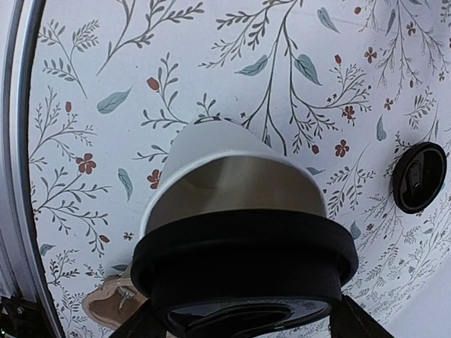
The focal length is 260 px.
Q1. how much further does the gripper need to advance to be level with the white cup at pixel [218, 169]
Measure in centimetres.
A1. 10.9

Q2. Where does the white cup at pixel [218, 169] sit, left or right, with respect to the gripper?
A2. left

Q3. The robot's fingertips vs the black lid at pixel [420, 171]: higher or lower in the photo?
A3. lower

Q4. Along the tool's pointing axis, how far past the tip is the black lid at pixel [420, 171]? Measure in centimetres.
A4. 18.2

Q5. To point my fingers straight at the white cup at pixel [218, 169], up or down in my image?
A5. up

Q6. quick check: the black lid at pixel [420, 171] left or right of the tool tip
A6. right

